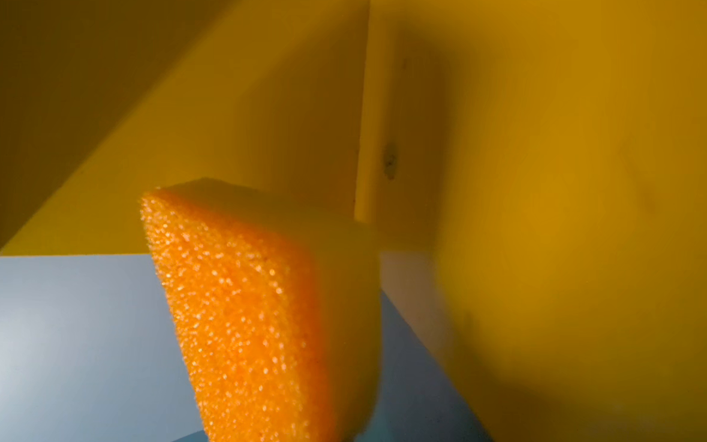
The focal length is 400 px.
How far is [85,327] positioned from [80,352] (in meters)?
0.038

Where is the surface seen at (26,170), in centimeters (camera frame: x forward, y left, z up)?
(11.4, 10.0, 1.5)

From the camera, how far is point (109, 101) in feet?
0.379

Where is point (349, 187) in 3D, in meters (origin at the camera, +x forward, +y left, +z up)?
(0.144, 0.002, 0.011)

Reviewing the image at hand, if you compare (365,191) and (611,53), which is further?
(365,191)

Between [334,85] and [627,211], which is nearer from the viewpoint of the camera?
[627,211]

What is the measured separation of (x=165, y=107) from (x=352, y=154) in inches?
2.43

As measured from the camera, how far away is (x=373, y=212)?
0.453 ft

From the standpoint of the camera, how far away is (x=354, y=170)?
5.63 inches

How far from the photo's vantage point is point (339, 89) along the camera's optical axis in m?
0.134

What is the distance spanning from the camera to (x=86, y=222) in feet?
0.401

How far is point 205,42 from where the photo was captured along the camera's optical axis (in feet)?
0.390

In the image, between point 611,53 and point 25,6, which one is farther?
point 25,6

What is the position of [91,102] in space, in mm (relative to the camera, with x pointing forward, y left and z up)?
(114, 78, 33)

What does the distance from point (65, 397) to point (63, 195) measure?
597mm

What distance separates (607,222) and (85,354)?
0.661 m

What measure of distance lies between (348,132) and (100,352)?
0.580 metres

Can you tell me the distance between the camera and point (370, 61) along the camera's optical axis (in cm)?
13.2

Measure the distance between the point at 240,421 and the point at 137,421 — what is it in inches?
24.59

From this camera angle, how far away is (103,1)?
0.109 m

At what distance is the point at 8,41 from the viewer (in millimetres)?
105
